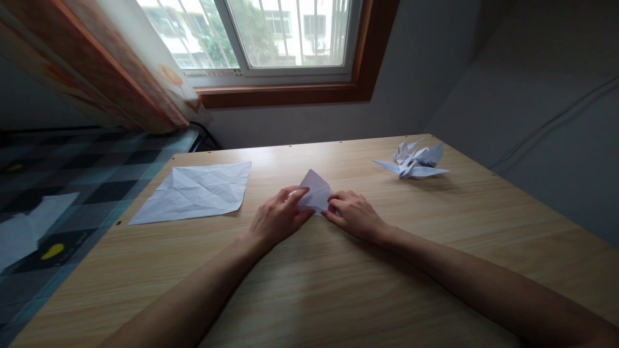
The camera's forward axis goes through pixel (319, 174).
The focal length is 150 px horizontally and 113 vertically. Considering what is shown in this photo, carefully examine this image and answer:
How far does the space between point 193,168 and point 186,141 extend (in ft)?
1.543

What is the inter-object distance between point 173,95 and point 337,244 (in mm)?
1024

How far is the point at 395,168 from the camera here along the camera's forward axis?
40.3 centimetres

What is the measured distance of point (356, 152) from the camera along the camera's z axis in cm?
50.5

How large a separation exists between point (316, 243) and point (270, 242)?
0.081 meters

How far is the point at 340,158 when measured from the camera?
1.556 feet

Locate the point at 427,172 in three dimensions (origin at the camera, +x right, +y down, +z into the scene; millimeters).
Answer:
(267, -8, 384)

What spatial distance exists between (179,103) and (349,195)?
967mm

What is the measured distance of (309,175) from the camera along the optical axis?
0.304 metres

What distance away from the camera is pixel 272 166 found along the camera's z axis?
0.449 m

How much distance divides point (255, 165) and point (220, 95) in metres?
0.685

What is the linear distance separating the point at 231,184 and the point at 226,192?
0.032 meters

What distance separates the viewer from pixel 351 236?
285 millimetres

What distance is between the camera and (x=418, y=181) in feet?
1.302

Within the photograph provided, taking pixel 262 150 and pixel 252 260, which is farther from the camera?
pixel 262 150

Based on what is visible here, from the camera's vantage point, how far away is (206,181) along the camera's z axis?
0.390 meters

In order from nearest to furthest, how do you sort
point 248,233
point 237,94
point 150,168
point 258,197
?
1. point 248,233
2. point 258,197
3. point 150,168
4. point 237,94

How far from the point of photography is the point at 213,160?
0.457 m

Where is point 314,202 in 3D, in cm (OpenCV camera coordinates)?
(-1.3, 8.3, 34.7)

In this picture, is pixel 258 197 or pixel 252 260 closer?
pixel 252 260

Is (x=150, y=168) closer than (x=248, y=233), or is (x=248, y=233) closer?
(x=248, y=233)

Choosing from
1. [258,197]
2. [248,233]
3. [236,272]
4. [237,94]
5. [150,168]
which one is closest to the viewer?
[236,272]

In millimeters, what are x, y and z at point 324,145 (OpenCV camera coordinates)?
(13, -131, 525)
